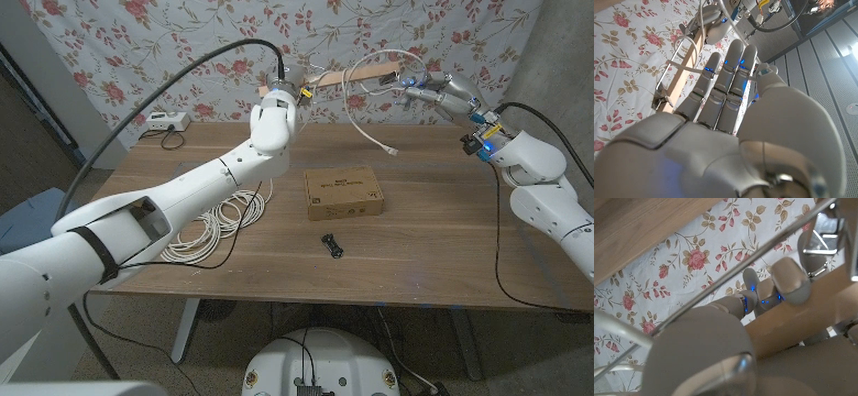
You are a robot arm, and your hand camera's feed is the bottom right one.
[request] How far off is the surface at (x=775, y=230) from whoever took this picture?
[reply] 392 mm
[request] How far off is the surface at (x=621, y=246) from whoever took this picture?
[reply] 497 mm
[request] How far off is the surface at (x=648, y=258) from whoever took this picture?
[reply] 574 mm
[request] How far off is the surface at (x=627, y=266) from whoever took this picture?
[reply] 616 mm
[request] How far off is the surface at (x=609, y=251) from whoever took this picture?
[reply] 502 mm
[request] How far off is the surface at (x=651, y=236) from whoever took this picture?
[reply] 496 mm
